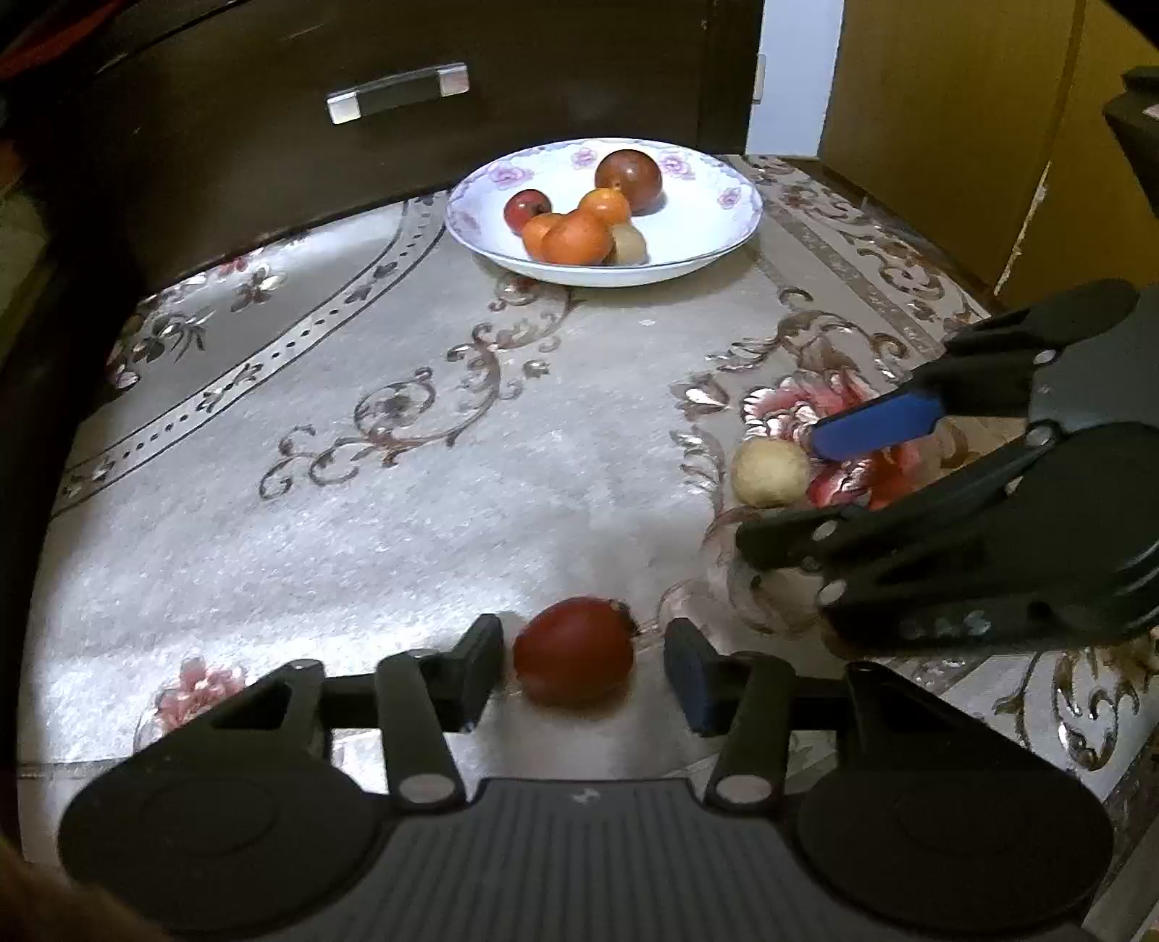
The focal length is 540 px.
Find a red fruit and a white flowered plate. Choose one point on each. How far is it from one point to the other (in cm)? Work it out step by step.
Red fruit: pixel (574, 651), depth: about 13.6 cm
White flowered plate: pixel (696, 240), depth: about 27.8 cm
Gap in the image plane: about 19.9 cm
Depth gap = 27.8 - 13.6 = 14.2 cm
Distance = sqrt(gap in the image plane^2 + depth gap^2) = sqrt(19.9^2 + 14.2^2) = 24.4 cm
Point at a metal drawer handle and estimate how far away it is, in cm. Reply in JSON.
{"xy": [397, 93], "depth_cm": 24.6}
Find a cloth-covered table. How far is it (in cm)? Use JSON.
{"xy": [435, 508], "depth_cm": 19.4}
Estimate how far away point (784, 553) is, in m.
0.16
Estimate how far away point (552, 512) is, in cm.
19.2
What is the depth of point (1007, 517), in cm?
7.9
